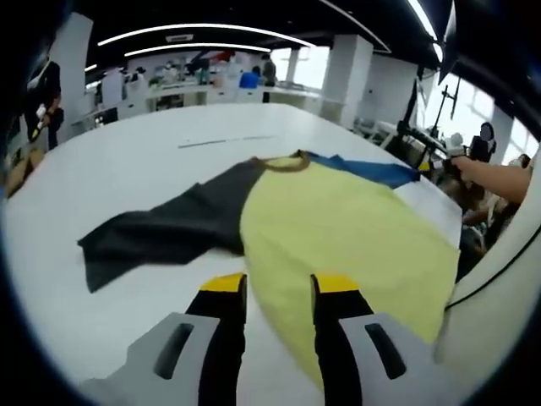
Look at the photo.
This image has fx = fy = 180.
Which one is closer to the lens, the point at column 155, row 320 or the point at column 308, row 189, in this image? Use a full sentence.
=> Of the point at column 155, row 320 and the point at column 308, row 189, nearest the camera position is the point at column 155, row 320.
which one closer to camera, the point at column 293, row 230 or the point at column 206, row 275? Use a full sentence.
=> In this photo, of the point at column 293, row 230 and the point at column 206, row 275, the one closer to the camera is the point at column 206, row 275.
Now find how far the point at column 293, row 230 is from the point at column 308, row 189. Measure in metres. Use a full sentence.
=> The Euclidean distance from the point at column 308, row 189 to the point at column 293, row 230 measures 0.104 meters.
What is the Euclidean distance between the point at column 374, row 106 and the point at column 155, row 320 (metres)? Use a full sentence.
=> The actual distance between the point at column 374, row 106 and the point at column 155, row 320 is close to 5.026 meters.
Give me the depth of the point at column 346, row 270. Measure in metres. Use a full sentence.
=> The range from the camera to the point at column 346, row 270 is 0.188 meters.
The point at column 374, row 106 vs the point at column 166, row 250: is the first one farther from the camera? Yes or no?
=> Yes.
